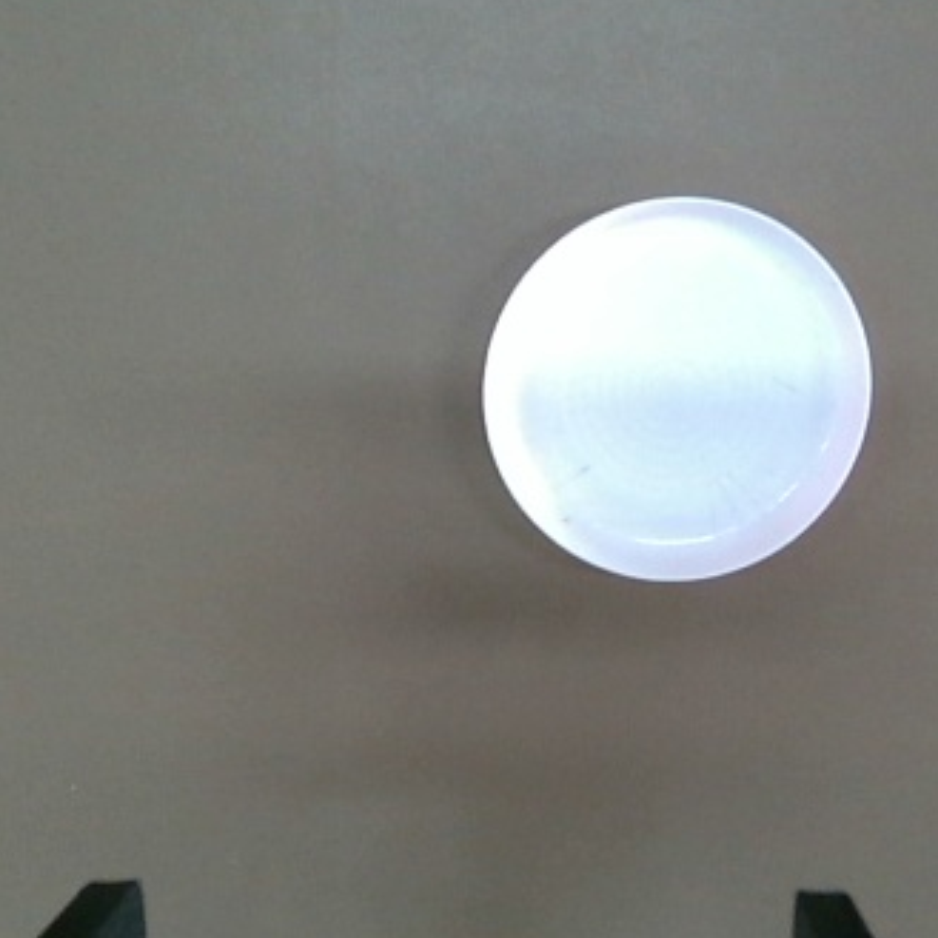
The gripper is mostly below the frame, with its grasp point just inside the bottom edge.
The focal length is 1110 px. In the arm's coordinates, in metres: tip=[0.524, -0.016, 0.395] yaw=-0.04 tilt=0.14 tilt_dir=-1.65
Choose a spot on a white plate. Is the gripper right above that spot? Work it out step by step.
White plate: at (679, 380)
Spot straight below the gripper: (525, 437)
Gap right in the image ≈ 0.076 m
Gap up in the image ≈ 0.026 m
Image right, in the arm's axes = (cos(yaw), sin(yaw)) = (cos(-0.04), sin(-0.04)) = (0.999, -0.040)
Image up, in the arm's axes = (-sin(yaw), cos(yaw)) = (0.040, 0.999)
Move = gap right × image right + gap up × image up = 0.076 × (0.999, -0.040) + 0.026 × (0.040, 0.999) = (0.077, 0.023) m
New position = tip + move = (0.524, -0.016) + (0.077, 0.023) = (0.601, 0.007) m
Distance to move = √(0.077² + 0.023²) = 0.080 m
Lined up (within 0.02 m)? 0.080 ≥ 0.02, so no
